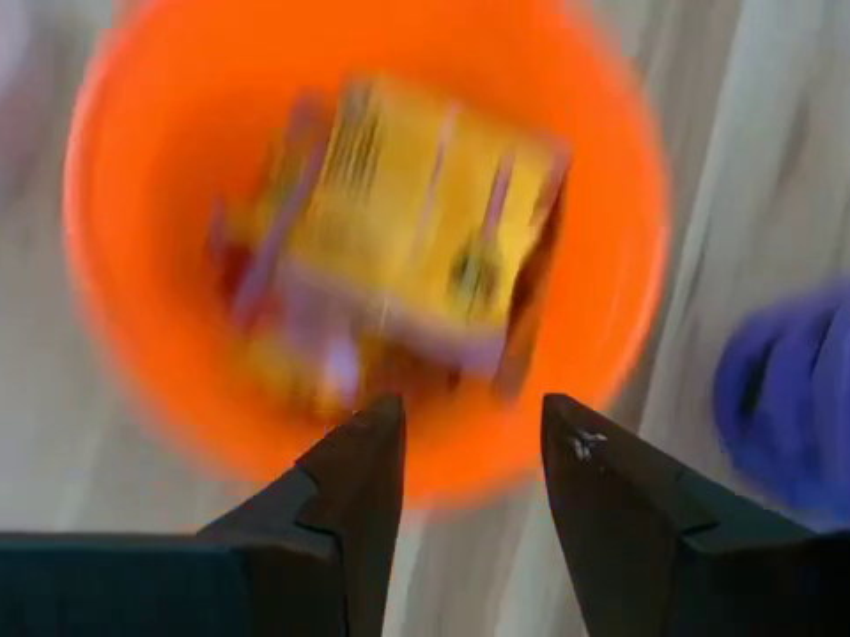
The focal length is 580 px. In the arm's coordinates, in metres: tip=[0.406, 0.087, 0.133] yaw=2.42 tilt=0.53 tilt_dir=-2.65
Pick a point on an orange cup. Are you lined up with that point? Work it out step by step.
Orange cup: pixel (204, 68)
Where the gripper would land: (418, 419)
Gap right in the image: about -0.062 m
Gap up in the image: about 0.093 m
Image right, in the arm's axes = (cos(yaw), sin(yaw)) = (cos(2.42), sin(2.42)) = (-0.751, 0.661)
Image up, in the arm's axes = (-sin(yaw), cos(yaw)) = (-0.661, -0.751)
Move = gap right * image right + gap up * image up = -0.062 * (-0.751, 0.661) + 0.093 * (-0.661, -0.751) = (-0.015, -0.111) m
Goal = tip + move = (0.406, 0.087) + (-0.015, -0.111) = (0.391, -0.024) m
Length of the move = sqrt((-0.015)^2 + (-0.111)^2) = 0.112 m
Lined up (within 0.02 m)? 0.112 >= 0.02, so no
